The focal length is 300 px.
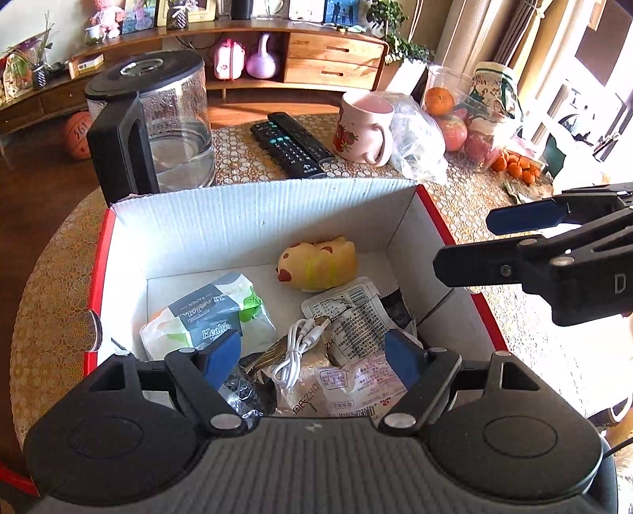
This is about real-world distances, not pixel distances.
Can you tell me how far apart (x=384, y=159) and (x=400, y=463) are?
413 mm

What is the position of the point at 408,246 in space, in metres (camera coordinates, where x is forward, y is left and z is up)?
(0.296, -0.099, 0.018)

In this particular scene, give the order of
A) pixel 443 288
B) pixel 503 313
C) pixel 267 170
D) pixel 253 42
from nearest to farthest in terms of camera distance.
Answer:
pixel 443 288 → pixel 503 313 → pixel 267 170 → pixel 253 42

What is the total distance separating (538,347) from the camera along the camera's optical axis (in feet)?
1.00

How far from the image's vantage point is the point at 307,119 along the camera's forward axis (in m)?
0.52

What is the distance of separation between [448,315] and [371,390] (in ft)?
0.33

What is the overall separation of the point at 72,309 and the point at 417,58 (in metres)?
1.79

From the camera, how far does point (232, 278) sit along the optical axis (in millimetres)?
260

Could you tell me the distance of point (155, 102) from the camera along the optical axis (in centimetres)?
20.5

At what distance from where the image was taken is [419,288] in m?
0.28

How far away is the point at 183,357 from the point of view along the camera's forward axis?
85mm

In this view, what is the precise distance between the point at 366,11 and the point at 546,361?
73.72 inches

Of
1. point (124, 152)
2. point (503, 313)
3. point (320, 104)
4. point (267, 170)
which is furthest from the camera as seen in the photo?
point (320, 104)

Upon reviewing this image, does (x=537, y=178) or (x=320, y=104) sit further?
(x=320, y=104)

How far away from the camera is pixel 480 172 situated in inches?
20.56

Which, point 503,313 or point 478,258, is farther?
point 503,313

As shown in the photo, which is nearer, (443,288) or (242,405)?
(242,405)

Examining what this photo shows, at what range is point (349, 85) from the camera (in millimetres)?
1413

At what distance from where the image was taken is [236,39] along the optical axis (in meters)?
1.20

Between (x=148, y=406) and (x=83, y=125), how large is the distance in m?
1.46

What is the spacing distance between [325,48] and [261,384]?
1.55 meters

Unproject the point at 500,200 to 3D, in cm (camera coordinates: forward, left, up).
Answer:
(47.9, -36.0, 12.1)

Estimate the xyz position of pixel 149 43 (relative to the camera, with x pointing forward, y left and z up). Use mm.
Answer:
(1057, 861, 1164)
